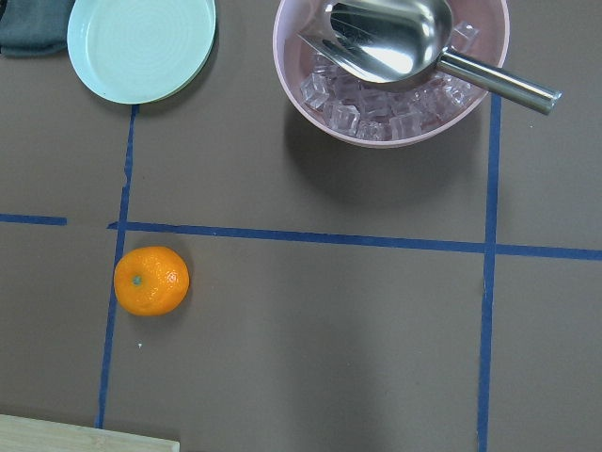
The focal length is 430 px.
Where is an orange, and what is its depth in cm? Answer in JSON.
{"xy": [151, 280], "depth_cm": 43.5}
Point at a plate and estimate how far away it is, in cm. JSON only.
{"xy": [136, 51], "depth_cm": 51.9}
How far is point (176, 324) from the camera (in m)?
0.481
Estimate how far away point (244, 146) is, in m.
0.487
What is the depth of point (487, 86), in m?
0.342
